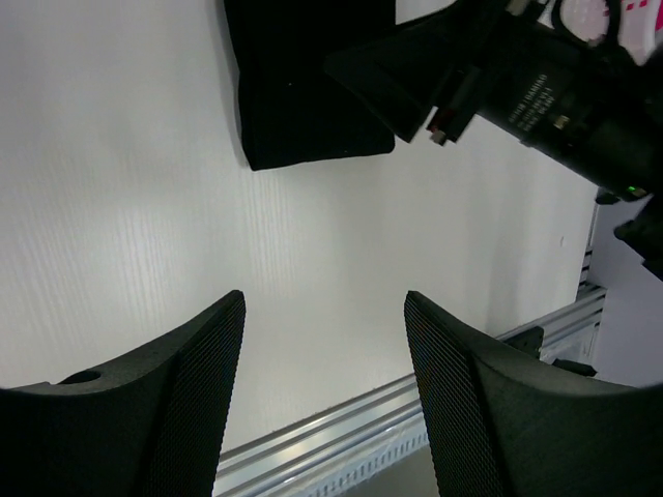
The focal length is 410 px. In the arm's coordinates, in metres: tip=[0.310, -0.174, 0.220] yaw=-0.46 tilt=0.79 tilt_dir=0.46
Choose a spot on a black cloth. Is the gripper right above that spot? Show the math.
Black cloth: pixel (300, 118)
Spot straight below the gripper: (187, 212)
Error right in the image ≈ 0.091 m
Error up in the image ≈ 0.071 m
Image right, in the arm's axes = (cos(yaw), sin(yaw)) = (cos(-0.46), sin(-0.46)) = (0.896, -0.444)
Image up, in the arm's axes = (-sin(yaw), cos(yaw)) = (0.444, 0.896)
Move = error right × image right + error up × image up = 0.091 × (0.896, -0.444) + 0.071 × (0.444, 0.896) = (0.113, 0.023) m
Target = tip + move = (0.310, -0.174) + (0.113, 0.023) = (0.423, -0.151) m
Length of the move = √(0.113² + 0.023²) = 0.115 m
Lined up (within 0.02 m)? 0.115 ≥ 0.02, so no
